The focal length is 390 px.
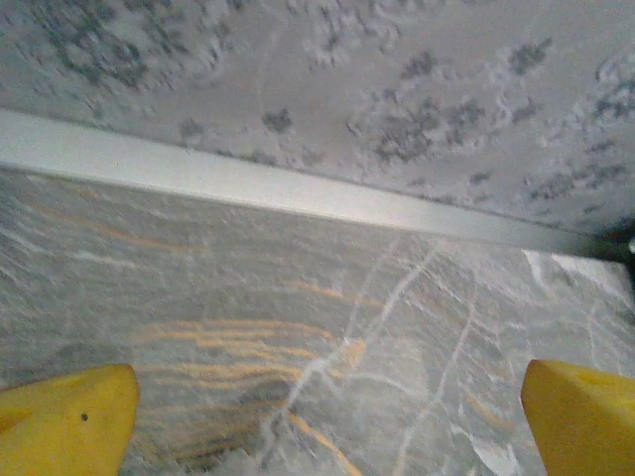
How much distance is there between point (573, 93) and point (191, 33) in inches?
5.19

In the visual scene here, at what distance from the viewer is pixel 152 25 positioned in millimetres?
102

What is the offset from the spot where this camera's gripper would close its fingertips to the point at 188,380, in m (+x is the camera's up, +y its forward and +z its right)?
(-0.008, 0.024, -0.042)

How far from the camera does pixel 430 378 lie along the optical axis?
0.538ft

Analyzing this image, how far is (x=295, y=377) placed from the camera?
0.134 m

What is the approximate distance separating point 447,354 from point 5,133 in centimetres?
18.2

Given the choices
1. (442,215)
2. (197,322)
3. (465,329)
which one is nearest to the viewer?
(197,322)

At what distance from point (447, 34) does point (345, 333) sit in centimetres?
10.7

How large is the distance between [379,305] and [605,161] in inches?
5.41

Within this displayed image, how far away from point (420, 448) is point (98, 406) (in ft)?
0.395

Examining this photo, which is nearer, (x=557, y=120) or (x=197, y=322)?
(x=197, y=322)

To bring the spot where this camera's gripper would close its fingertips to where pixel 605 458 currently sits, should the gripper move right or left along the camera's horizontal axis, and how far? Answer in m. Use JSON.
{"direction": "right", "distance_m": 0.048}

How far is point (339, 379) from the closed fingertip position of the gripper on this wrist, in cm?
5.3

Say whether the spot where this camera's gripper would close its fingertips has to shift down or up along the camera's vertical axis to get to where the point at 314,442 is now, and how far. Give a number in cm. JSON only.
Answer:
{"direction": "down", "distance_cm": 3.4}

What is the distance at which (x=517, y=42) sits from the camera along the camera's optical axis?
0.380 feet

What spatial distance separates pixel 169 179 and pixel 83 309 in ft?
0.169

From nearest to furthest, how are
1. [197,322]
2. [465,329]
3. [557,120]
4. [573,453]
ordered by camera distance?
[573,453]
[197,322]
[557,120]
[465,329]

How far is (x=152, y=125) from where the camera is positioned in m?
0.140

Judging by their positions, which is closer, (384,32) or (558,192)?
(384,32)

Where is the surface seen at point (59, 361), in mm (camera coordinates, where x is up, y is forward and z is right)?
(-33, 102, -70)

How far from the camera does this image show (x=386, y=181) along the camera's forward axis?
19.7 cm

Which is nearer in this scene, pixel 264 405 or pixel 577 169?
pixel 264 405

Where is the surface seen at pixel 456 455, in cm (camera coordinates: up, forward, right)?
(-8.9, 15.9, 5.5)

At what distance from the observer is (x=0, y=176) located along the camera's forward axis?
0.358 feet

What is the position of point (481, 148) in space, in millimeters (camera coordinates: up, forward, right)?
(40, 172, 71)

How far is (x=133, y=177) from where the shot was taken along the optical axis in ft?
0.427

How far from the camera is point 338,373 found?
5.64 inches
